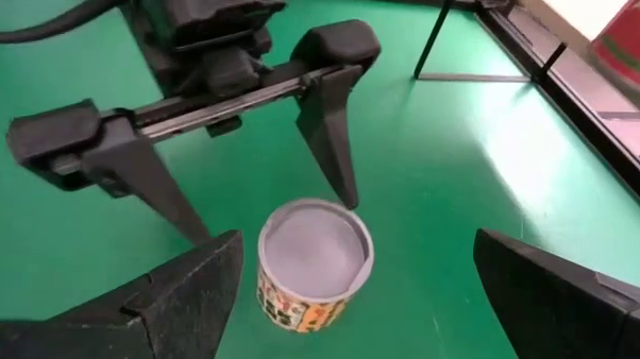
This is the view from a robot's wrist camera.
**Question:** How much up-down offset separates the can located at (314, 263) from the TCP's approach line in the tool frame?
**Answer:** down by 51 millimetres

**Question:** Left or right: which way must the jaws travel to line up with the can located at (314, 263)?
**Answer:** left

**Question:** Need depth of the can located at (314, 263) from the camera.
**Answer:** approx. 194 millimetres

